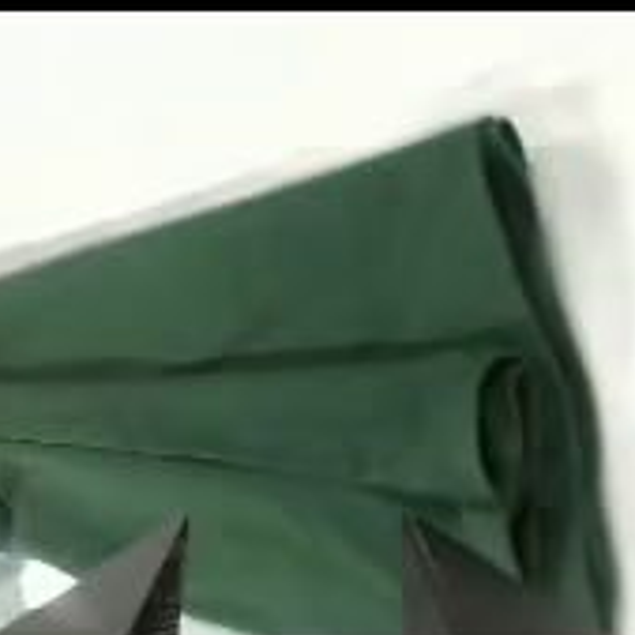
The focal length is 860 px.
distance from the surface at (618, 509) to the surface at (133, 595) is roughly 15.1 cm
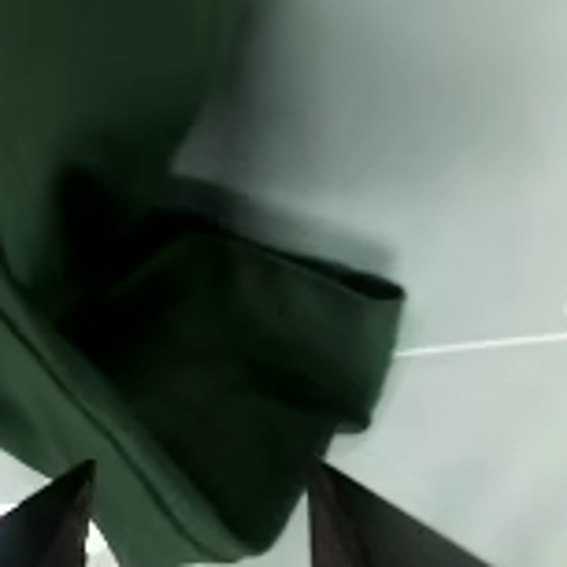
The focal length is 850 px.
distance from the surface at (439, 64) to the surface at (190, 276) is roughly 7.9 cm
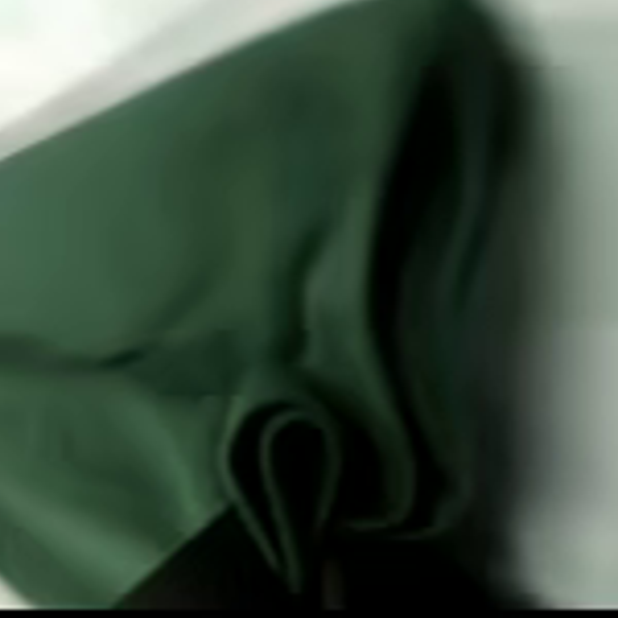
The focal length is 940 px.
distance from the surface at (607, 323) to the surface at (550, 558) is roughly 4.7 cm
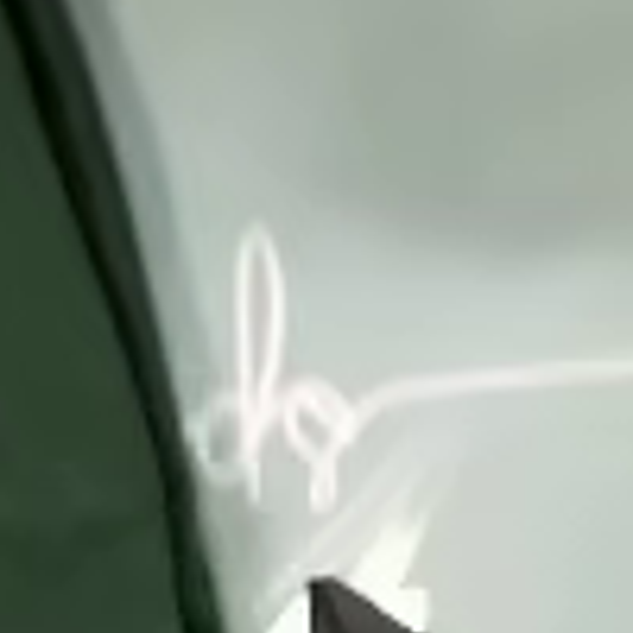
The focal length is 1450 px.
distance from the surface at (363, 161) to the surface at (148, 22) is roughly 3.8 cm
